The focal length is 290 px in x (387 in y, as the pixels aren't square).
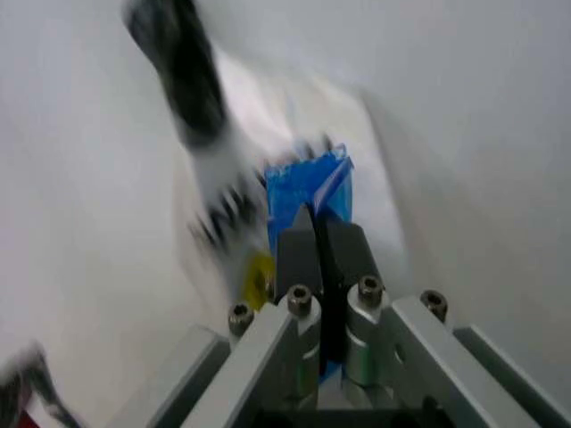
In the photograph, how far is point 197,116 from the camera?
0.289m

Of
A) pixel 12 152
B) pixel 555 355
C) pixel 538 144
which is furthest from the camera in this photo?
pixel 12 152

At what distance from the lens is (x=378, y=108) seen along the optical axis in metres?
0.285

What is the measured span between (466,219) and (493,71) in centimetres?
11.0

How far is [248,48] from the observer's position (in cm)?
29.1

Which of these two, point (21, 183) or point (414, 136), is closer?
point (414, 136)

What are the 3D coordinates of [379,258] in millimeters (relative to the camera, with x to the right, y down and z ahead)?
(91, 29, 273)

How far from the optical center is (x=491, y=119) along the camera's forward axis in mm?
267

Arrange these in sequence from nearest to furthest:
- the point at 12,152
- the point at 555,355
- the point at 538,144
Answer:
the point at 538,144 < the point at 555,355 < the point at 12,152

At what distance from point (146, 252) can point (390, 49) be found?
36.8 centimetres

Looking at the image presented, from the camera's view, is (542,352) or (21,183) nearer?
(542,352)

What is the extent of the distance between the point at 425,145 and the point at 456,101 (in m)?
0.039

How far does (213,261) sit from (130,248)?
178mm

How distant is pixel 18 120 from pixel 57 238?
139 millimetres

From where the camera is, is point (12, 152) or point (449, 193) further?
point (12, 152)

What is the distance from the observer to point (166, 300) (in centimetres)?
44.4

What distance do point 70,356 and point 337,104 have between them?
0.625 meters

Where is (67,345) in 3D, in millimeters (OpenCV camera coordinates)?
(-417, 186, 555)

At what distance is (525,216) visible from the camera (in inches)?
11.37

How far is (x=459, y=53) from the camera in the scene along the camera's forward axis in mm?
255

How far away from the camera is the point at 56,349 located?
57.0 cm

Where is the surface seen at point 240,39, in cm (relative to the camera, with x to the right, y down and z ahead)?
(-4.3, -13.4, 29.1)

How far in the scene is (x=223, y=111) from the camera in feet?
0.961
